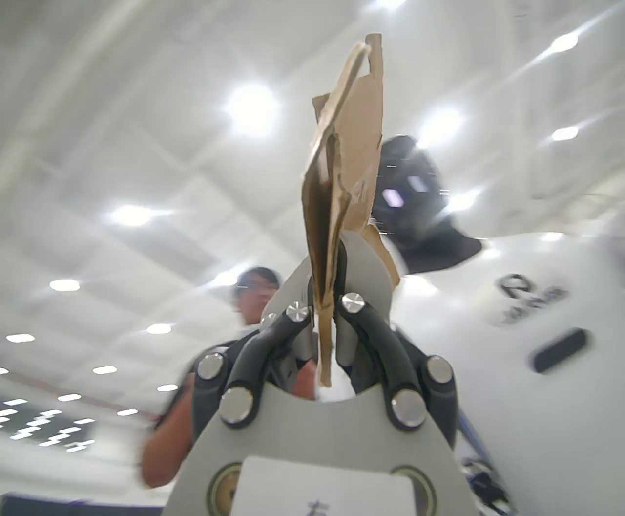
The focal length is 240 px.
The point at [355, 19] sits 2.51 metres from the camera.
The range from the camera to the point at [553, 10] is 2.66 metres.
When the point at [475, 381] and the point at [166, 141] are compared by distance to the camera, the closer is the point at [475, 381].
